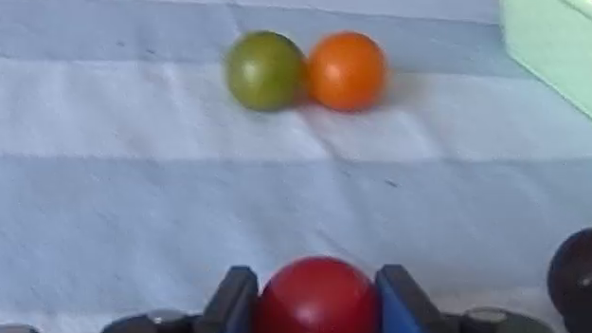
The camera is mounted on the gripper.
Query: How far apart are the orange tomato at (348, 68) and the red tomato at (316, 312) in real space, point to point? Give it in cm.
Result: approx. 12.8 cm
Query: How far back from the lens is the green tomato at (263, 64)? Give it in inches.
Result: approx. 9.6 in
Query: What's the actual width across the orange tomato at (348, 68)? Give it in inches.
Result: approx. 1.1 in
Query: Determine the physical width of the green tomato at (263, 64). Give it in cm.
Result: approx. 2.7 cm
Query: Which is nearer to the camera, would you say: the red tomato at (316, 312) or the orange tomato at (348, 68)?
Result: the red tomato
